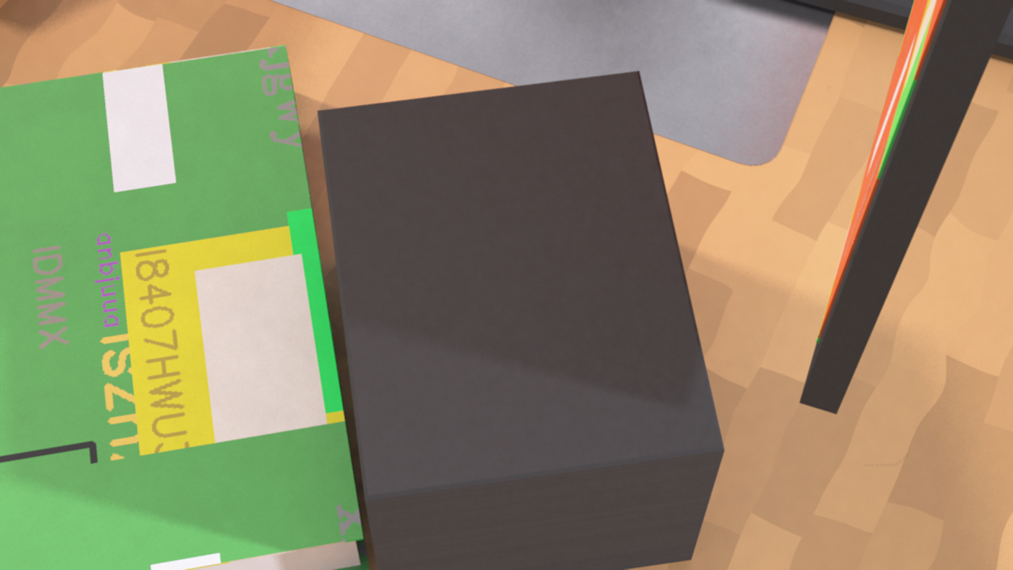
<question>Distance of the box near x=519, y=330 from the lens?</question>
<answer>0.395 meters.</answer>
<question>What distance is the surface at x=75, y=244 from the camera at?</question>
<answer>0.463 meters.</answer>
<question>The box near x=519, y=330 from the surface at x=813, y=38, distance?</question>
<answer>0.176 meters.</answer>
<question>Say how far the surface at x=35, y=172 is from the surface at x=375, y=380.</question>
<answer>0.137 meters.</answer>
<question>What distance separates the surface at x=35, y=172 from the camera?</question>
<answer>0.473 meters.</answer>
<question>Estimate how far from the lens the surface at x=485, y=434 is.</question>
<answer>0.384 meters.</answer>
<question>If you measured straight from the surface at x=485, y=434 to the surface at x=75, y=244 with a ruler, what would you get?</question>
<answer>0.140 meters.</answer>
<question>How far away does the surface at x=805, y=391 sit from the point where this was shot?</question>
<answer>0.364 meters.</answer>
